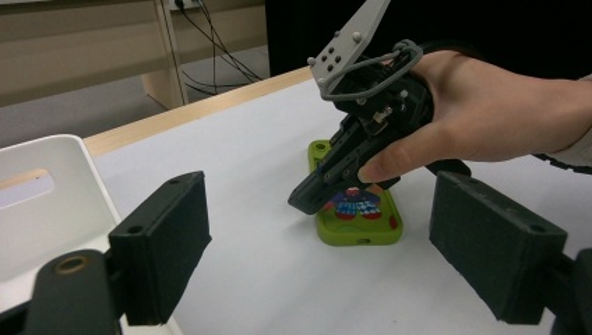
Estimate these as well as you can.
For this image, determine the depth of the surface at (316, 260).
Around 9.9 inches.

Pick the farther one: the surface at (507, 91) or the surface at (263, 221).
The surface at (263, 221).

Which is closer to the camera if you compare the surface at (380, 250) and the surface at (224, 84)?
It's the surface at (380, 250).

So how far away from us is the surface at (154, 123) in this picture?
The camera is 18.5 inches from the surface at (154, 123).

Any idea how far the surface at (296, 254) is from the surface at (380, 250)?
~2.8 inches

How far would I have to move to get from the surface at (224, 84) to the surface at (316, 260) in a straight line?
80.4 inches or so.

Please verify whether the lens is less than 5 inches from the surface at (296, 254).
No.

